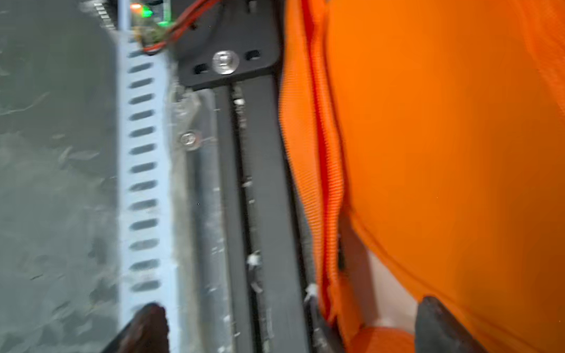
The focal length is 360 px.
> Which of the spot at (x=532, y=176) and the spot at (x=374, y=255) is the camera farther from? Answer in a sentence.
The spot at (x=374, y=255) is more distant.
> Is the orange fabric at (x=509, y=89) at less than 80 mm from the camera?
no
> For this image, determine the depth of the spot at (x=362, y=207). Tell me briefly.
Depth: 179 mm.
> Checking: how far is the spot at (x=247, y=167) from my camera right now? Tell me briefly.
Close to 219 mm.
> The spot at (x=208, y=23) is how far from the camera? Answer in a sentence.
The camera is 227 mm from the spot at (x=208, y=23).
